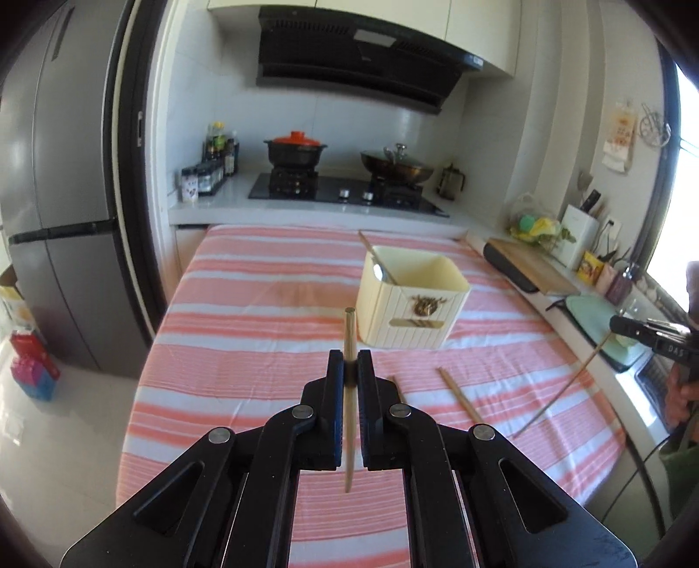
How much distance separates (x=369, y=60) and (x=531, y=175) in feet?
2.815

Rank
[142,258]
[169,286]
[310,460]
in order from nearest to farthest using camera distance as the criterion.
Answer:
1. [310,460]
2. [142,258]
3. [169,286]

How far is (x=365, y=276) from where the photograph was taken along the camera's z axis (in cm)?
45.6

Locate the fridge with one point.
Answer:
(57, 184)

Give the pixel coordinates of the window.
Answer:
(686, 184)

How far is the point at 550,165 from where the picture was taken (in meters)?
0.852

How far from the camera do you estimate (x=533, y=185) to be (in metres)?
0.949

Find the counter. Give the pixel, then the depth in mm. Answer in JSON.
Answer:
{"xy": [245, 350], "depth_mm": 384}

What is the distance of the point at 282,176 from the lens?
3.049 ft

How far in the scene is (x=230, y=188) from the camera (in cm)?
88.5

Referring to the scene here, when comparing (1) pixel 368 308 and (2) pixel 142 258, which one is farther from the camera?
(2) pixel 142 258

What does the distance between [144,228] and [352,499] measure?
0.810 metres

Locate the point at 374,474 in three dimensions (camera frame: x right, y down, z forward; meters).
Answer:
(0.031, 0.216, 0.261)

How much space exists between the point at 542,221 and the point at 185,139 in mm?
1342

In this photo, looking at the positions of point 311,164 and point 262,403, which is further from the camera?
point 311,164

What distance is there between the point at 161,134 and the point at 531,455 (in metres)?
1.052

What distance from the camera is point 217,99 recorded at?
0.911 m

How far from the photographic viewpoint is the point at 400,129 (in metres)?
1.185

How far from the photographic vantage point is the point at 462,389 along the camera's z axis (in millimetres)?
385

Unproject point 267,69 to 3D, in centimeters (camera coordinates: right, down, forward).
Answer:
(-33.9, -92.8, 82.0)
